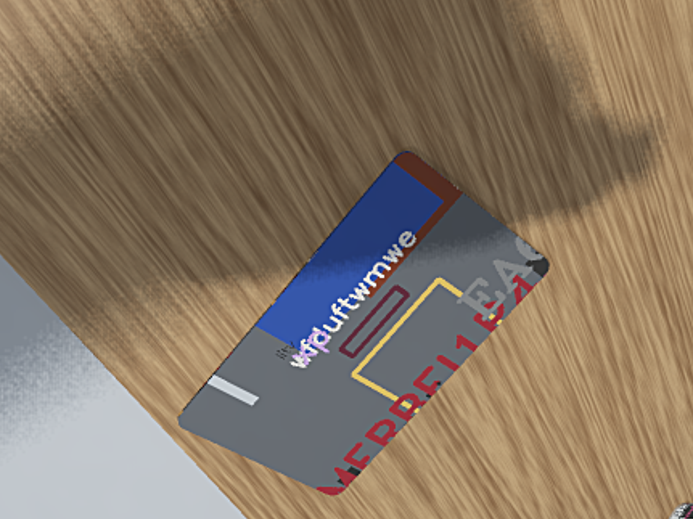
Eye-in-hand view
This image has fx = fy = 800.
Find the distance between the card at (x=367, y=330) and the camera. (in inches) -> 7.6 inches.
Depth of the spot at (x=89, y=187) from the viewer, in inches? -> 6.3 inches.
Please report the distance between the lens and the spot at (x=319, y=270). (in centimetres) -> 18.2 centimetres.
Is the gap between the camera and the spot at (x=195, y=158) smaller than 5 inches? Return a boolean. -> False
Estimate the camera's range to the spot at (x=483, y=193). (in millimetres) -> 186 millimetres.
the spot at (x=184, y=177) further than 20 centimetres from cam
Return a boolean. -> False
